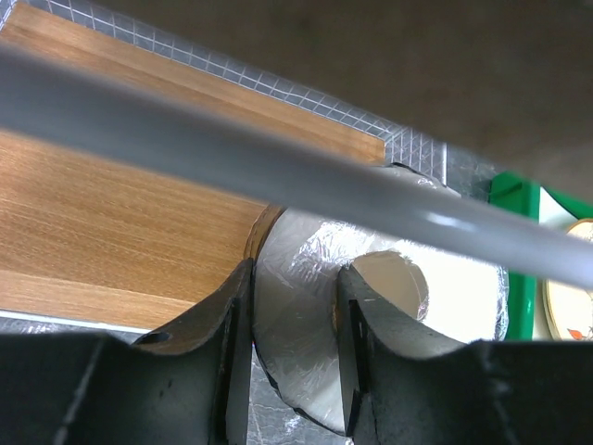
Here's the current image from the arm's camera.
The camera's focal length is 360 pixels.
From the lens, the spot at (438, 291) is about 138 millimeters away.
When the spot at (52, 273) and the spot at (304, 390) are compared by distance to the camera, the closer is the spot at (304, 390).
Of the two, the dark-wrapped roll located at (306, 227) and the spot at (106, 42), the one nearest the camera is the dark-wrapped roll located at (306, 227).
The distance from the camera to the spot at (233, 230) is 252 millimeters.
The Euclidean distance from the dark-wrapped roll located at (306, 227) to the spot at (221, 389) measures 70 millimeters.
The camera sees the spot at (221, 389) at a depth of 78 millimeters.
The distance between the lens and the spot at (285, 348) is 129 millimeters.
